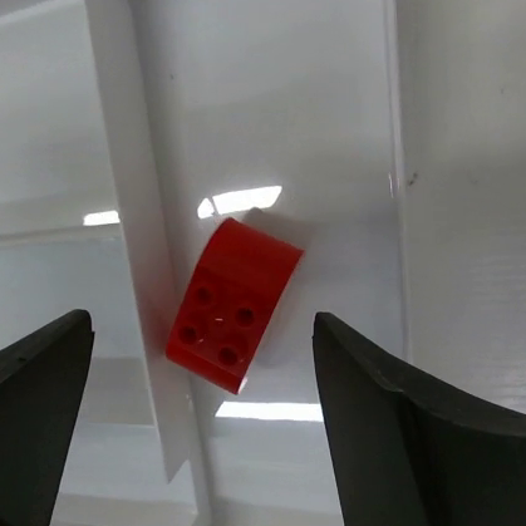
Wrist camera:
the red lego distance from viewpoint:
17.1 centimeters
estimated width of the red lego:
3.0 centimeters
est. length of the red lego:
5.7 centimeters
